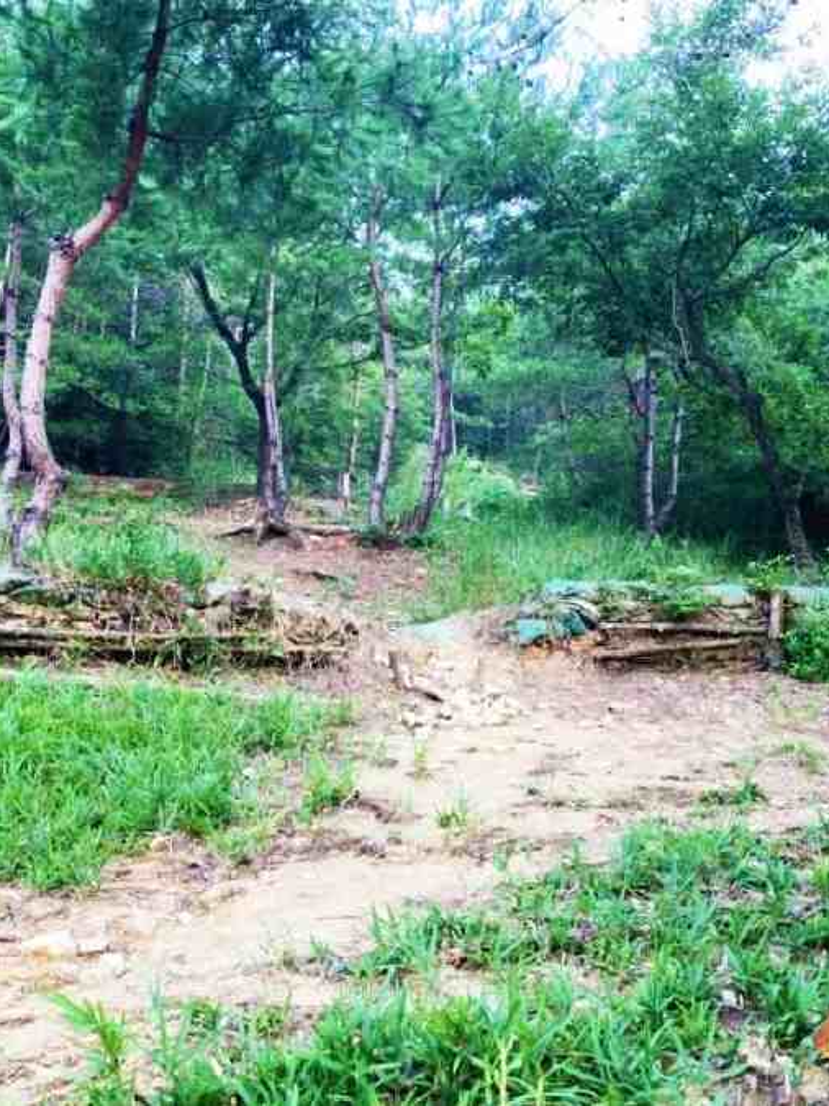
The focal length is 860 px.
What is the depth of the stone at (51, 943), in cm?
238.3
